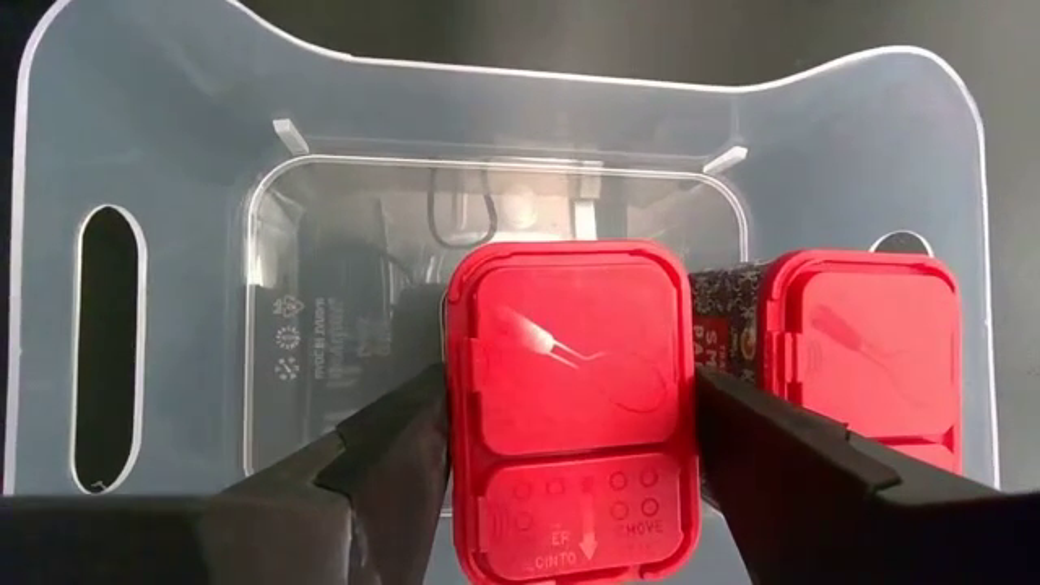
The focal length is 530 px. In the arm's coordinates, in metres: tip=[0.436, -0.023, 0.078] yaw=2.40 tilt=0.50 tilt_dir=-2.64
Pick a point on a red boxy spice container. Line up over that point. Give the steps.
Red boxy spice container: at (569, 314)
Going straight down, the gripper lands at: (578, 384)
Offset right in the picture ≈ -0.007 m
Offset up in the picture ≈ 0.013 m
Picture right, in the arm's axes = (cos(yaw), sin(yaw)) = (cos(2.40), sin(2.40)) = (-0.737, 0.675)
Picture up, in the arm's axes = (-sin(yaw), cos(yaw)) = (-0.675, -0.737)
Move = offset right × picture right + offset up × picture up = -0.007 × (-0.737, 0.675) + 0.013 × (-0.675, -0.737) = (-0.004, -0.014) m
Goal = tip + move = (0.436, -0.023) + (-0.004, -0.014) = (0.432, -0.037) m
Length of the move = √((-0.004)² + (-0.014)²) = 0.015 m
Lined up already (within 0.02 m)? 0.015 < 0.02, so yes
